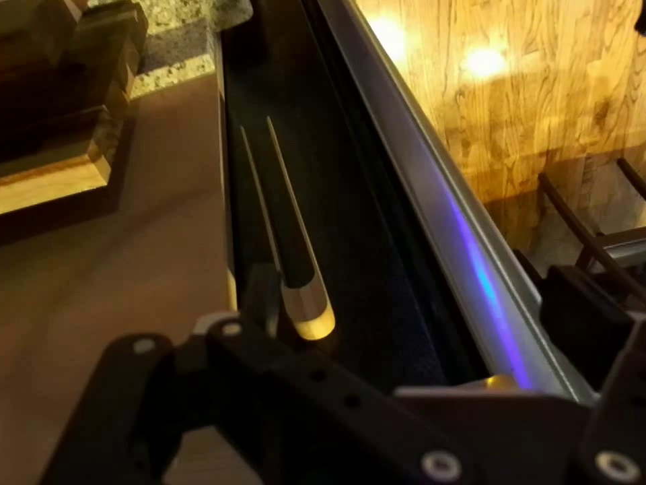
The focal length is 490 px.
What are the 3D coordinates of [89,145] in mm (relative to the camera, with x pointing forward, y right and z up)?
(310, -147, 61)

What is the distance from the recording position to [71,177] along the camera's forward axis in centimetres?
31.1

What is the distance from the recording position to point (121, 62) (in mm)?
415

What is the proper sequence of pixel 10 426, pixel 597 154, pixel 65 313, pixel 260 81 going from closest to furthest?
pixel 10 426 → pixel 65 313 → pixel 260 81 → pixel 597 154

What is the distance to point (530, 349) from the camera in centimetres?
26.4

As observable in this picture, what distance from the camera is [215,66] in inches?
20.29

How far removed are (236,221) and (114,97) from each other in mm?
134

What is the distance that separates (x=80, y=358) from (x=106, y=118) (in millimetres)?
165

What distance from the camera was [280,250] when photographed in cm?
32.2

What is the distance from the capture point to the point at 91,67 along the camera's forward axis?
1.313 feet

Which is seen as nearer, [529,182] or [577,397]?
[577,397]

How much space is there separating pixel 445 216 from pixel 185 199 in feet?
0.625

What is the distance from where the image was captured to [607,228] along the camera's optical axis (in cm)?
258.3

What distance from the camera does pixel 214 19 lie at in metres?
0.576

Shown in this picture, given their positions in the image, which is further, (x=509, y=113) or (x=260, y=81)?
(x=509, y=113)

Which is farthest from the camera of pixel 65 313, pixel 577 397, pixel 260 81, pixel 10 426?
pixel 260 81

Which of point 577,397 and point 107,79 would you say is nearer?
point 577,397

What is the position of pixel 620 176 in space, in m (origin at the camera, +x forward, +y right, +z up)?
(2.323, 1.391, 0.311)

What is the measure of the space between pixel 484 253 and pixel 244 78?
1.110 feet

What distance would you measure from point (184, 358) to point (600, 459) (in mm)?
82

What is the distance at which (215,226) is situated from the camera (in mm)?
342

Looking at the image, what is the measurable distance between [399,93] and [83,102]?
0.263 metres

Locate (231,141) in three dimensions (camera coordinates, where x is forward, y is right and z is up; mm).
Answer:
(438, -81, 89)
